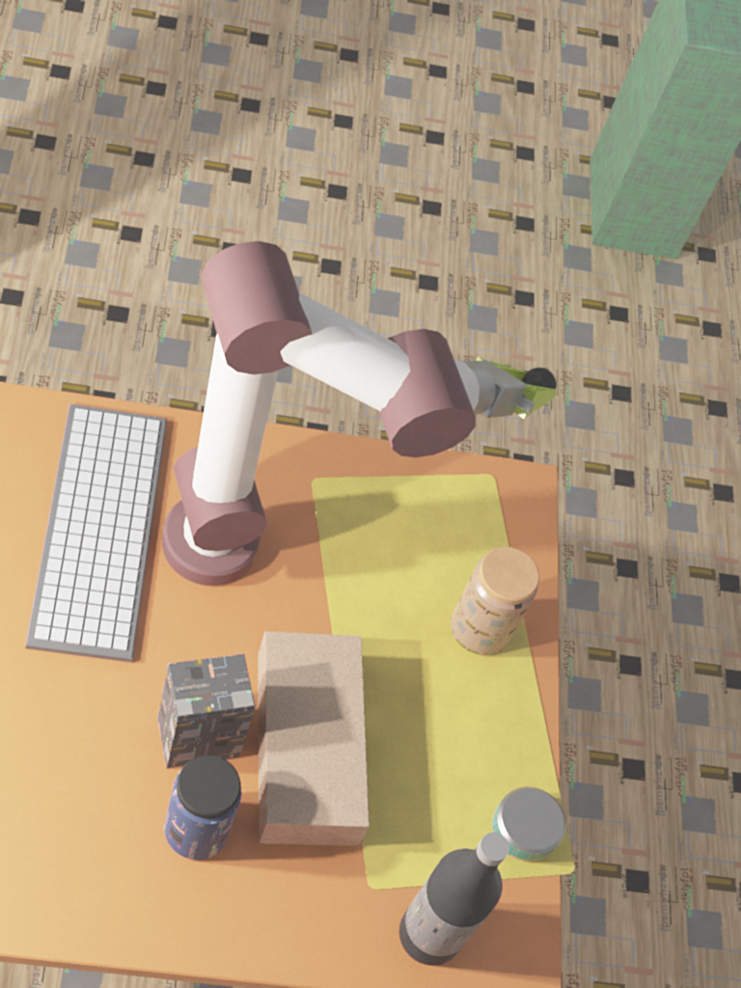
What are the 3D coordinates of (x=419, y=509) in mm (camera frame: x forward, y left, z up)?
(2236, -65, -21)

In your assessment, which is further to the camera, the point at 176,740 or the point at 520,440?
the point at 520,440

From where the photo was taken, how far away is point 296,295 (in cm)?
170.8

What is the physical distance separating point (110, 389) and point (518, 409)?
4.285 feet

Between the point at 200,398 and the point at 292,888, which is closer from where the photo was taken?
the point at 292,888

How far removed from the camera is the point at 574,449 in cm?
319.1

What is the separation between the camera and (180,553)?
2.10 meters

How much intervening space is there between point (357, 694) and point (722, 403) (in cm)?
155.4

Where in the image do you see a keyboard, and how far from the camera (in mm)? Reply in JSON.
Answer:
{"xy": [97, 535], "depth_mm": 2111}

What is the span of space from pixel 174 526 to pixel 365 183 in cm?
151.1

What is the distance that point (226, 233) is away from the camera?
3.30 meters

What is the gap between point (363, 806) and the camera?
76.03 inches

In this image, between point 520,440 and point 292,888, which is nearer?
point 292,888

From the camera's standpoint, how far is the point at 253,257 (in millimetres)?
1701

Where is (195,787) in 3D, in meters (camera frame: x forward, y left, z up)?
(1.822, 0.192, -0.321)

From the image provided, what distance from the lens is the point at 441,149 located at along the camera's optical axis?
139.09 inches

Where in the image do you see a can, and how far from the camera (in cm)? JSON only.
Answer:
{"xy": [530, 823], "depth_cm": 199.4}

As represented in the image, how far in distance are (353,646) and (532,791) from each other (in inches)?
10.94

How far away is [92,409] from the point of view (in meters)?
2.21
